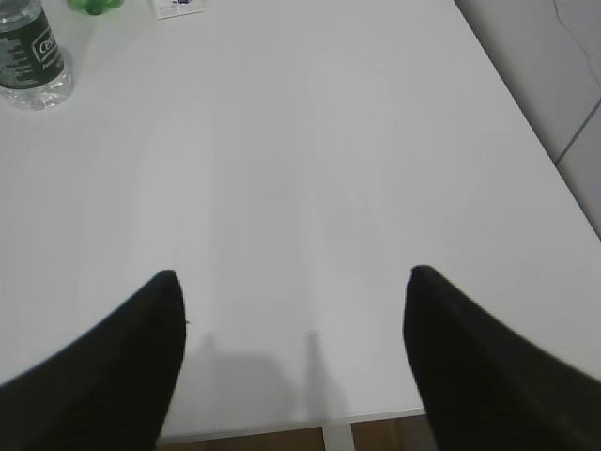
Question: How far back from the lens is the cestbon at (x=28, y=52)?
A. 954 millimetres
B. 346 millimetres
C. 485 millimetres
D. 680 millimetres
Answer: B.

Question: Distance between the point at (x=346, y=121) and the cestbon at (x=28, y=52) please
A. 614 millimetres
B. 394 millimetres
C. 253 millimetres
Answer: C.

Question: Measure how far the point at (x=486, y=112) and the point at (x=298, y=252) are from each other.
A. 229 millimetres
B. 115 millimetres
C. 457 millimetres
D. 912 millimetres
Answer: A.

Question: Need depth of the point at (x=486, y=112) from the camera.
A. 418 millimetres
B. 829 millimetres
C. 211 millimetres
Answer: A.

